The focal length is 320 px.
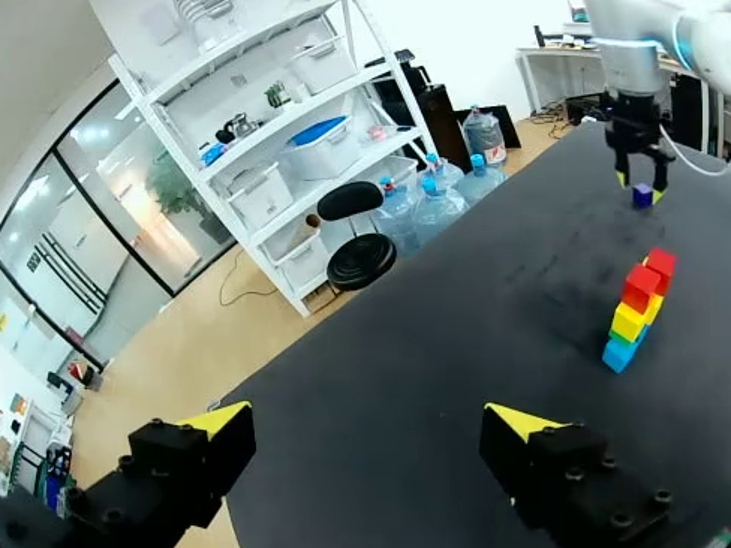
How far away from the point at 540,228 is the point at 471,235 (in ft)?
0.406

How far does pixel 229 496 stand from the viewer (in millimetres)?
345

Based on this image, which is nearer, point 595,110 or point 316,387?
point 316,387

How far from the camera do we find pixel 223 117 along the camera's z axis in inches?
60.36

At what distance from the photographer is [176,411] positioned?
1697 millimetres

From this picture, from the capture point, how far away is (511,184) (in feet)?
1.912

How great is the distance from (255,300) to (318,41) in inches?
71.80

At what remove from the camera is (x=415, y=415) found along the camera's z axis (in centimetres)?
34.4

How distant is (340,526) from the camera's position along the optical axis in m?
0.271

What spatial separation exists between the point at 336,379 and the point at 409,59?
2.048 m

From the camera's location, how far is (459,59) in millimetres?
1944

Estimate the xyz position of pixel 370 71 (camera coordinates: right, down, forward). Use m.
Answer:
(0.026, -1.033, 1.363)

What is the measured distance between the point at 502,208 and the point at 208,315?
243.3 centimetres

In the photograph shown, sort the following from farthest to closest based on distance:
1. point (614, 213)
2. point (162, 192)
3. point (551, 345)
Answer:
point (162, 192), point (614, 213), point (551, 345)

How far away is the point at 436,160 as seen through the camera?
4.948ft

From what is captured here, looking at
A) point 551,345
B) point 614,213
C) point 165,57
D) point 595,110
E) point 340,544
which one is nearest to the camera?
point 340,544

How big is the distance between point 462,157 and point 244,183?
142.5 cm

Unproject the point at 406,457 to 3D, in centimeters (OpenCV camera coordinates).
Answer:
(4.7, 20.5, 30.9)

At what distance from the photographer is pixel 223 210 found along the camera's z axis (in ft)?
4.306

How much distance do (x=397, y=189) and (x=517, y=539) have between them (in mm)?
1522

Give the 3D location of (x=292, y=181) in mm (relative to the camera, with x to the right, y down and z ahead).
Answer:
(-411, -527, 1710)

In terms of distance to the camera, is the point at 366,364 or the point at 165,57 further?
the point at 165,57

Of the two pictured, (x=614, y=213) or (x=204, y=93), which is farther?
(x=204, y=93)
